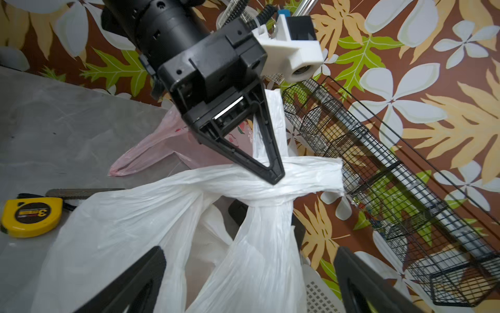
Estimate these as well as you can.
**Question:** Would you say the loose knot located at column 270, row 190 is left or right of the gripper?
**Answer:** right

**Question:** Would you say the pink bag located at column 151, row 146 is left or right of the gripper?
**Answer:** left

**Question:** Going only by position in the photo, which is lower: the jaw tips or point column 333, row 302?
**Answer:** point column 333, row 302

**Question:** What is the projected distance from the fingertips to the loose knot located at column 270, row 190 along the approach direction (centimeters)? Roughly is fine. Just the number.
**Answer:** 6

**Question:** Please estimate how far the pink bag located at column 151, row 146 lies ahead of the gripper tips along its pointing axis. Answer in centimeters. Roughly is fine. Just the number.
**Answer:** 35

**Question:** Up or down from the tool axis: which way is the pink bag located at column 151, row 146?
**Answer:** down

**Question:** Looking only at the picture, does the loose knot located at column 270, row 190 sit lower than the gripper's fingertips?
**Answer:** no

